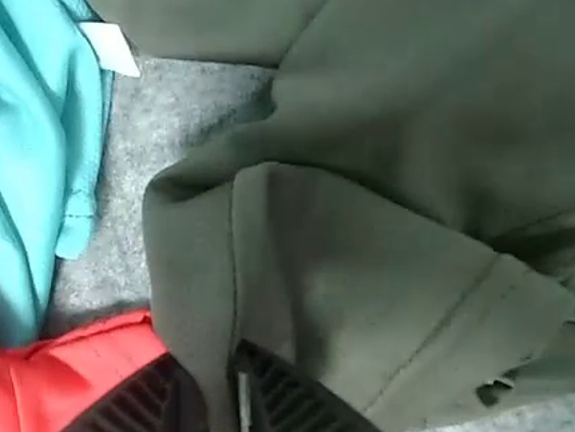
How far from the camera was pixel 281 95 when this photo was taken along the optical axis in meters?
0.144

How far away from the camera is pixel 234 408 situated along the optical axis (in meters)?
0.123

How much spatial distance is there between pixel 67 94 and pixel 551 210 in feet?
0.402

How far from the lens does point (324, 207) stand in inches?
5.75

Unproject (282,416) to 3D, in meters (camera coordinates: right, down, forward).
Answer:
(-0.001, 0.034, 0.102)

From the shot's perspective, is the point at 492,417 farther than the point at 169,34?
Yes

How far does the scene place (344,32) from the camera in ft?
0.468

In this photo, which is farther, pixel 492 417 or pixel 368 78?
pixel 492 417

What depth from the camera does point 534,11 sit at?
144 mm

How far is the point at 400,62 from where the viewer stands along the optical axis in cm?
14.3

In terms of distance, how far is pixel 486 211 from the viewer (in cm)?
15.3

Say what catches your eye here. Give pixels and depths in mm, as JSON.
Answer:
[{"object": "olive shirt", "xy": [365, 238], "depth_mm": 148}, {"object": "teal shirt", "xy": [19, 158], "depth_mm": 146}]

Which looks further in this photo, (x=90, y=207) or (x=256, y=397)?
(x=90, y=207)

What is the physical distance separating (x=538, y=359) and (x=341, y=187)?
6.6cm

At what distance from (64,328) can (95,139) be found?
58 mm

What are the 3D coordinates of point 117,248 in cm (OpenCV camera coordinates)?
(-4.9, 0.9, 17.0)

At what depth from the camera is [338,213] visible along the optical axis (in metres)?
0.147

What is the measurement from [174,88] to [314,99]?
0.134 ft
